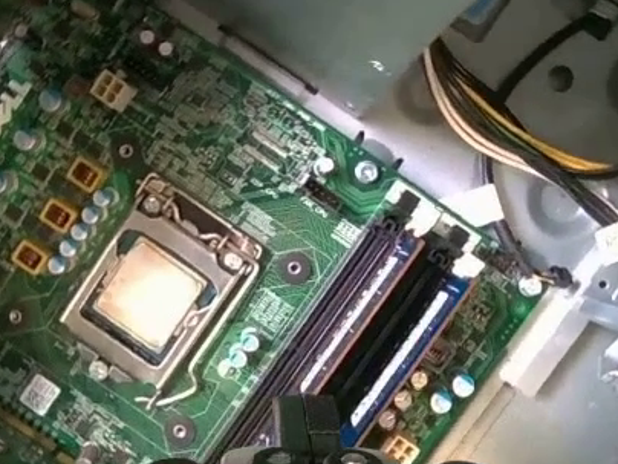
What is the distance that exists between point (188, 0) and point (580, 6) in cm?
14.5

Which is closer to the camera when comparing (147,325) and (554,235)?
(147,325)

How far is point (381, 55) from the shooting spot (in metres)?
0.145

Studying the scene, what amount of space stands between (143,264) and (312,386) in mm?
74

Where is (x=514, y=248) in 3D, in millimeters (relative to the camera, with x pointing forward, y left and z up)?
(223, -73, -6)

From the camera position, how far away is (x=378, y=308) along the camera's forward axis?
0.202m

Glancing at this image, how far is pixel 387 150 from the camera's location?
230 mm

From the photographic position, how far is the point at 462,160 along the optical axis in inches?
9.12

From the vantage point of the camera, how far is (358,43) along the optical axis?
147mm

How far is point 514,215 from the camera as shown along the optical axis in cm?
23.5

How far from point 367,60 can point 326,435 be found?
9.1cm

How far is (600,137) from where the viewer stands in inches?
9.26

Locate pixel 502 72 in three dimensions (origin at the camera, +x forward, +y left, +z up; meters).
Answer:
(0.232, -0.072, 0.059)

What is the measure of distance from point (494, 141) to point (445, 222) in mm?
37

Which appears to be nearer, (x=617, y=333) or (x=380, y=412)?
(x=380, y=412)

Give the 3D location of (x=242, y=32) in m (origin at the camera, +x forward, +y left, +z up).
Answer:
(0.215, 0.024, 0.071)

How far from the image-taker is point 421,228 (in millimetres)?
208

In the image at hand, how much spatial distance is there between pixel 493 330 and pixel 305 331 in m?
0.070

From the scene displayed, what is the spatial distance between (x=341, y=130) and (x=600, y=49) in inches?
3.97

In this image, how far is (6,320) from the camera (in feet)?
0.712

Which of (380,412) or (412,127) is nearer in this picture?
(380,412)
